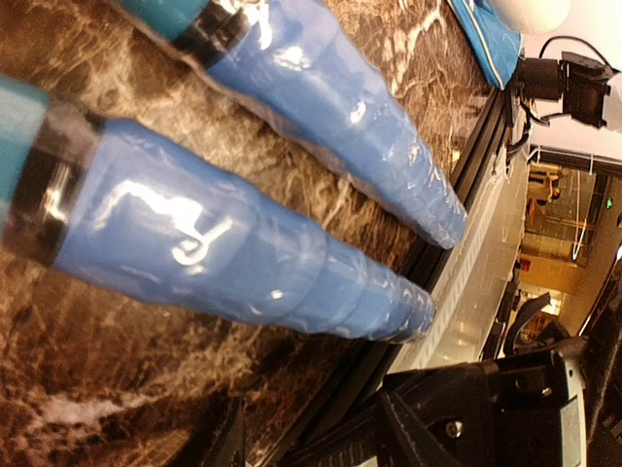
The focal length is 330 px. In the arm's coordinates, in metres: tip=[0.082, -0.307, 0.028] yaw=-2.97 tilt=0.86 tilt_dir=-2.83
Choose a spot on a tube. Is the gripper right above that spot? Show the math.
Tube: at (111, 204)
Where the gripper would land: (267, 384)
Error right in the picture ≈ -0.043 m
Error up in the picture ≈ 0.072 m
Picture right, in the arm's axes = (cos(yaw), sin(yaw)) = (cos(-2.97), sin(-2.97)) = (-0.985, -0.171)
Picture up, in the arm's axes = (-sin(yaw), cos(yaw)) = (0.171, -0.985)
Move = error right × picture right + error up × picture up = -0.043 × (-0.985, -0.171) + 0.072 × (0.171, -0.985) = (0.055, -0.064) m
New position = tip + move = (0.082, -0.307) + (0.055, -0.064) = (0.137, -0.371) m
Length of the move = √(0.055² + (-0.064)²) = 0.084 m
Lined up (within 0.02 m)? 0.084 ≥ 0.02, so no
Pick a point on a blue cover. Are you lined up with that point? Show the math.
Blue cover: at (496, 44)
Where the gripper would land: (267, 384)
Error right in the picture ≈ 0.221 m
Error up in the picture ≈ 0.156 m
Picture right, in the arm's axes = (cos(yaw), sin(yaw)) = (cos(-2.97), sin(-2.97)) = (-0.985, -0.171)
Picture up, in the arm's axes = (-sin(yaw), cos(yaw)) = (0.171, -0.985)
Move = error right × picture right + error up × picture up = 0.221 × (-0.985, -0.171) + 0.156 × (0.171, -0.985) = (-0.191, -0.191) m
New position = tip + move = (0.082, -0.307) + (-0.191, -0.191) = (-0.109, -0.498) m
Length of the move = √((-0.191)² + (-0.191)²) = 0.270 m
Lined up (within 0.02 m)? 0.270 ≥ 0.02, so no
